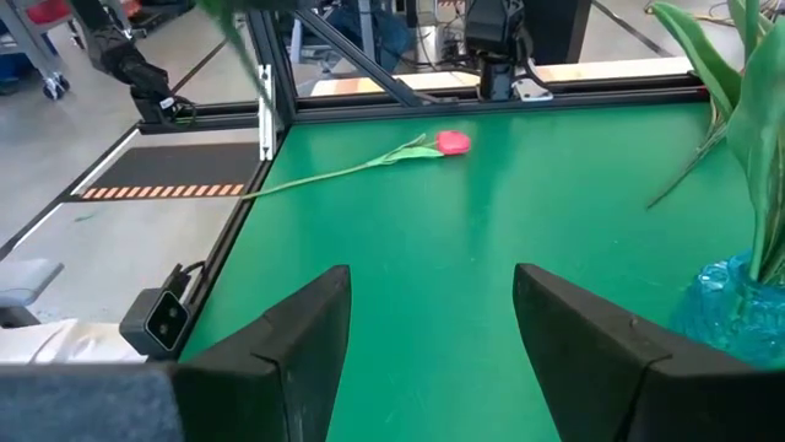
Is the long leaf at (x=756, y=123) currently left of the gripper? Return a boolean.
false
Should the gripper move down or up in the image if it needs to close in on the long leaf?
up
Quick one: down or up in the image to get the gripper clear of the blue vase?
up
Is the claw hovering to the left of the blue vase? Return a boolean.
true
